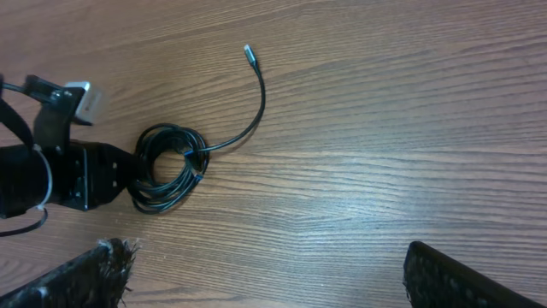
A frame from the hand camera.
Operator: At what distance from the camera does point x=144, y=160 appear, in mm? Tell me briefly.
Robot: The camera is separated from point x=144, y=160 by 373 millimetres.
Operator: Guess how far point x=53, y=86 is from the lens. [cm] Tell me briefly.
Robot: The distance from the camera to point x=53, y=86 is 28.6 centimetres.
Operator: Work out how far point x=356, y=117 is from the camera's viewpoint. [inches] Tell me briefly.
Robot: The distance from the camera to point x=356, y=117 is 12.6 inches.
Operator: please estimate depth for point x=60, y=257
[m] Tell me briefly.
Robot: The camera is separated from point x=60, y=257 by 0.398 metres.
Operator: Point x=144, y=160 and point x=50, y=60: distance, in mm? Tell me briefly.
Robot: A straight line from point x=144, y=160 to point x=50, y=60 would be 386 millimetres long.
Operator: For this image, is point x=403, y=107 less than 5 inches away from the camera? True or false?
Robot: false
